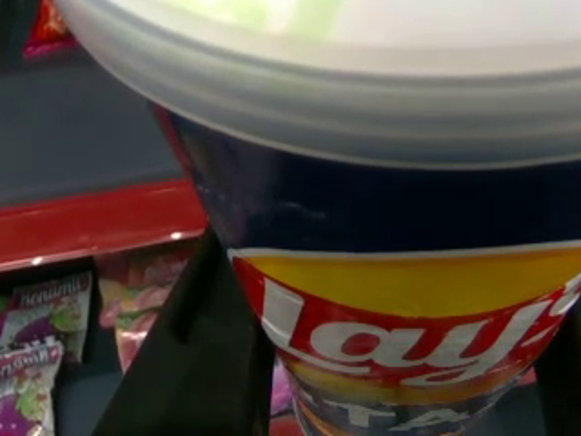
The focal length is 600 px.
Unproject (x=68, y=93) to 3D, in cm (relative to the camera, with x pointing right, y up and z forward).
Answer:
(-15.7, 8.9, 43.5)

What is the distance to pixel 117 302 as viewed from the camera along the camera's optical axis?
780 mm

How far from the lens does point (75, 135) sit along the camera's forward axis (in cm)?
40.1

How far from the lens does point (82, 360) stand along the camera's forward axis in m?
0.750

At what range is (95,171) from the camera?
373 mm

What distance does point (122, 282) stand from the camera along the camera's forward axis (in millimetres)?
808

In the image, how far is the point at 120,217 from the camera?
1.200 feet

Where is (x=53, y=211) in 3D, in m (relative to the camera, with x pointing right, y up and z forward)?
(-0.137, 0.004, 0.360)

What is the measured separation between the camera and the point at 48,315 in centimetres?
79.3

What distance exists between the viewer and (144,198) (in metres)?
0.363

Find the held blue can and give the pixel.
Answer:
(403, 124)
